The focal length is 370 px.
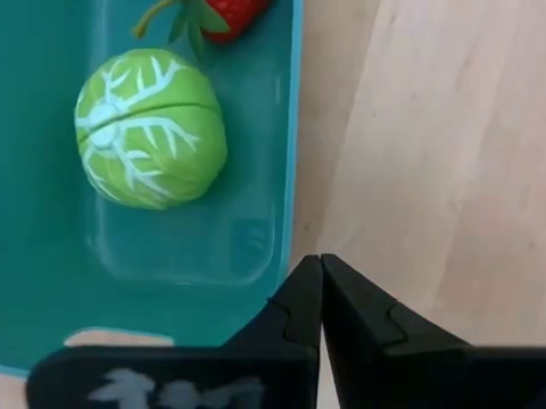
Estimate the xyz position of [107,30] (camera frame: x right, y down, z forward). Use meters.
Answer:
(-0.073, -0.077, 0.164)

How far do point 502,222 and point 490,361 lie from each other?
119 mm

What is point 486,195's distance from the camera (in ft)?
0.443

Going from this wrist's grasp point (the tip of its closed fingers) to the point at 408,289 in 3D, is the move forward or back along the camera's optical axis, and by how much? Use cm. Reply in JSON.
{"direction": "forward", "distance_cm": 3.2}

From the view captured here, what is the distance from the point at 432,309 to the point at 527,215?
49mm

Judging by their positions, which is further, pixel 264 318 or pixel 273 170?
pixel 273 170

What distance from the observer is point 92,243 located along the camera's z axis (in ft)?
0.545

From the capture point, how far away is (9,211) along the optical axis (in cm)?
14.3

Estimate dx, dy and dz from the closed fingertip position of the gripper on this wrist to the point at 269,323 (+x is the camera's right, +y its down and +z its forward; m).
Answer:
(-0.014, 0.002, -0.043)

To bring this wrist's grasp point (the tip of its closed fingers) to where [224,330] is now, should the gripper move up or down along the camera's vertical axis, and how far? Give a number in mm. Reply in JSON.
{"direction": "down", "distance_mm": 28}

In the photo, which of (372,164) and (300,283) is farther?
(372,164)

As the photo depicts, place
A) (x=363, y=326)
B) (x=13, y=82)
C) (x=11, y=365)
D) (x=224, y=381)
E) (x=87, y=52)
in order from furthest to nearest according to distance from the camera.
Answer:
(x=87, y=52)
(x=13, y=82)
(x=11, y=365)
(x=363, y=326)
(x=224, y=381)

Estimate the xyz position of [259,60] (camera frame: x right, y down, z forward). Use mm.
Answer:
(-5, -58, 150)

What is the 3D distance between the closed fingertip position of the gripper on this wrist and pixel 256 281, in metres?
0.049

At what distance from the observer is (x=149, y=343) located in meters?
0.138

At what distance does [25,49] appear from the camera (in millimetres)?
145

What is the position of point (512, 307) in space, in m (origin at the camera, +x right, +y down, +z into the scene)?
(0.089, 0.038, 0.134)

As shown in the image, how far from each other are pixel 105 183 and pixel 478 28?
0.147 meters

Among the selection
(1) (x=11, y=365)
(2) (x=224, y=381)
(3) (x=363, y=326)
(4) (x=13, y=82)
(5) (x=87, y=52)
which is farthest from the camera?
(5) (x=87, y=52)

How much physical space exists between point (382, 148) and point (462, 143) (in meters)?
0.029

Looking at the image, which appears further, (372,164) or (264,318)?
(372,164)

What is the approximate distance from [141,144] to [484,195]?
0.407ft

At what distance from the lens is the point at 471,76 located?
136mm

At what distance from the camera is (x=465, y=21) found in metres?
0.136

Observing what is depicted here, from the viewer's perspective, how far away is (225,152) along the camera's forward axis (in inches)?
5.45

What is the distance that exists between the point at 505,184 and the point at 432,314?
56mm

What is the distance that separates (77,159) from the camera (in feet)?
0.543
